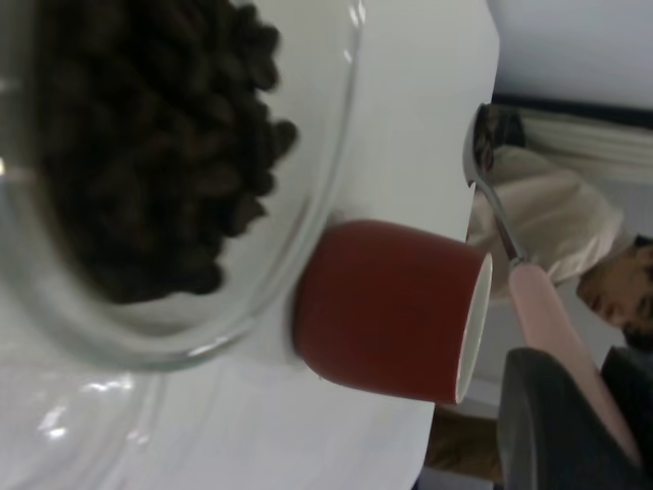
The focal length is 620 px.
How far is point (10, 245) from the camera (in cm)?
15.7
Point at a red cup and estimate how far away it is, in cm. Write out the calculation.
Pixel: (388, 305)
Edge pixels: (370, 391), (408, 228)
Span in the image = √((408 - 370)² + (391 - 228)²) = 167 px
Physical span ≈ 8.8 cm
Distance = focal length × physical span / span in the image = 620 × 8.8 / 167 = 32.7 cm
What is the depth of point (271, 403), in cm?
33.1
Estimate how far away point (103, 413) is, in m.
0.204
